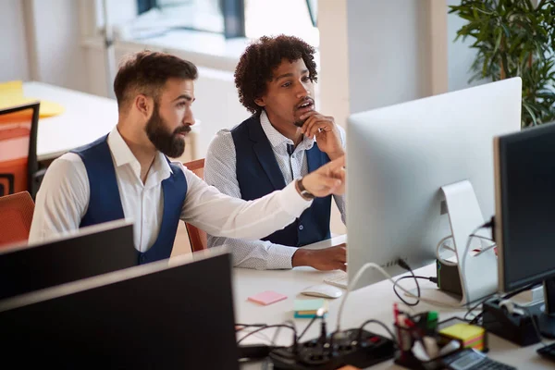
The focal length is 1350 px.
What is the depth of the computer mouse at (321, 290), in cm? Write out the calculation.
Opposite edges: (303, 289), (342, 294)
Actual size ≈ 10.1 cm
Size in pixels = √((342 - 303)² + (294 - 289)²) = 39 px
Depth = focal length · actual size / size in pixels = 1350 · 10.1 / 39 = 349.6 cm
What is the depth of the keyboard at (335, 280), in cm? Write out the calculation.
Opposite edges: (323, 280), (348, 280)
Actual size ≈ 6.6 cm
Size in pixels = 348 - 323 = 25 px
Depth = focal length · actual size / size in pixels = 1350 · 6.6 / 25 = 356.4 cm
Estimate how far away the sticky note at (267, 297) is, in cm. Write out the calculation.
Opposite edges: (247, 299), (287, 297)
Actual size ≈ 10.1 cm
Size in pixels = √((287 - 247)² + (299 - 297)²) = 40 px
Depth = focal length · actual size / size in pixels = 1350 · 10.1 / 40 = 340.9 cm
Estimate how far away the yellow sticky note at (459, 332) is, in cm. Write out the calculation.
Opposite edges: (443, 328), (482, 337)
Actual size ≈ 9.3 cm
Size in pixels = √((482 - 443)² + (337 - 328)²) = 40 px
Depth = focal length · actual size / size in pixels = 1350 · 9.3 / 40 = 313.9 cm
